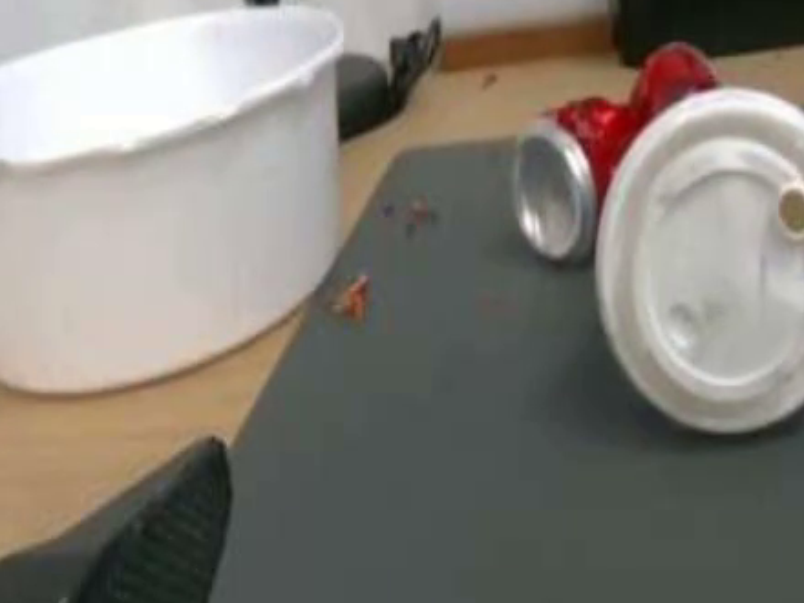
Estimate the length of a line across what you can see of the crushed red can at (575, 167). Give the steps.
Physical size ≈ 13.3 cm
Edge pixels: (525, 235), (669, 44)
Apparent size = √((669 - 525)² + (235 - 44)²) = 239 px
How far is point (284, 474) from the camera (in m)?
0.34
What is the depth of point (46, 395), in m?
0.42
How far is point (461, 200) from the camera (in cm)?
53.9
